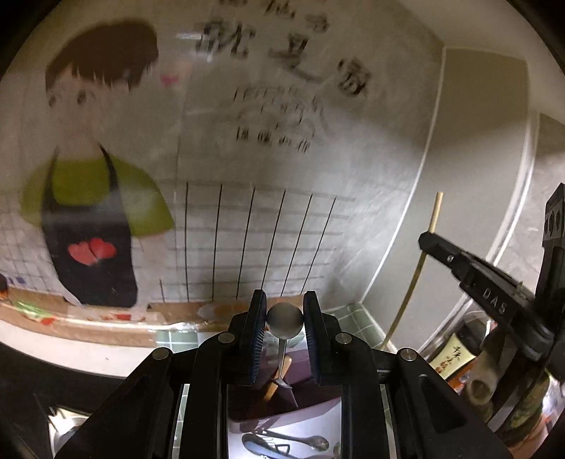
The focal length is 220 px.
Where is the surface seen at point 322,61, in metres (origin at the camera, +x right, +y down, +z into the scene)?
(0.048, -0.215, 0.195)

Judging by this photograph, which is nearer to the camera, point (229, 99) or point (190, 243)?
point (229, 99)

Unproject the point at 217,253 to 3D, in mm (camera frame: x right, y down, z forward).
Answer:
(-91, 21, 289)

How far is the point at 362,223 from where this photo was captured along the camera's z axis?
0.358 m

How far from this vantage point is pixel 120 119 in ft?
0.507

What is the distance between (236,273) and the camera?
31.8 centimetres

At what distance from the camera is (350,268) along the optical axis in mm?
412

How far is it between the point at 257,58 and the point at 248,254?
257 millimetres

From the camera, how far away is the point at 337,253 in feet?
1.230

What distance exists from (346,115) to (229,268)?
0.270 metres

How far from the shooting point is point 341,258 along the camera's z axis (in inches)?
15.17

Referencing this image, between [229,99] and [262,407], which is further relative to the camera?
[262,407]

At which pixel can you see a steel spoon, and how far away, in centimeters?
(284, 320), 11.0 centimeters

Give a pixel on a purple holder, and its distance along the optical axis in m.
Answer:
[268, 406], 0.230 m

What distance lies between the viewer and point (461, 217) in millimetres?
273

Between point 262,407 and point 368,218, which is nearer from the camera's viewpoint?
point 262,407

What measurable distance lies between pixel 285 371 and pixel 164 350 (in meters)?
0.257

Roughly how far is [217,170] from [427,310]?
16.51 inches

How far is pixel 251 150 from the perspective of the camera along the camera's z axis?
23.2 centimetres
